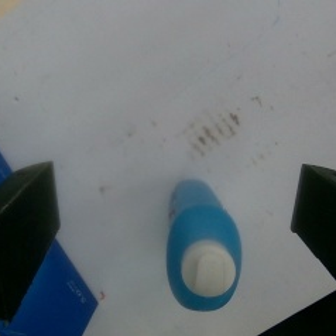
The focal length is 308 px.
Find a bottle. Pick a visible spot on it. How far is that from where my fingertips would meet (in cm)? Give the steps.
Where the fingertips would meet: pixel (171, 189), depth: about 11.4 cm
Bottle: pixel (202, 255), depth: about 18.2 cm
Ahead = object depth - fingertip depth = 18.2 - 11.4 = 6.8 cm
Right of the fingertips: about 2.4 cm
Down from the fingertips: about 4.3 cm
Distance = sqrt(ahead^2 + right^2 + down^2) = sqrt(6.8^2 + 2.4^2 + 4.3^2) = 8.4 cm
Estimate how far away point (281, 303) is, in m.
0.373
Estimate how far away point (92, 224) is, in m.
0.384
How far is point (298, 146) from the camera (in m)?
0.358
